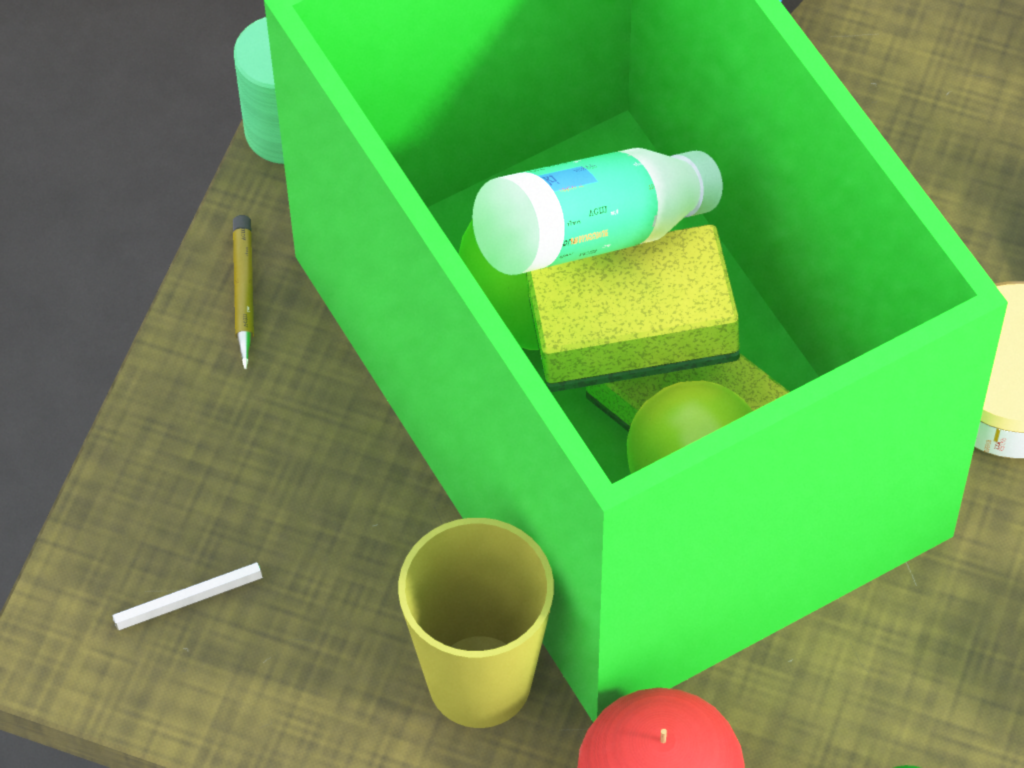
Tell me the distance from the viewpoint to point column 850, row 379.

Around 140 centimetres

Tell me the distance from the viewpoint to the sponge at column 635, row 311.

Around 155 centimetres

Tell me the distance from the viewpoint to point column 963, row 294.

Around 144 centimetres

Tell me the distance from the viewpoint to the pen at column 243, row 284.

Around 167 centimetres

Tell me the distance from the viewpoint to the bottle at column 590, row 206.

Around 151 centimetres

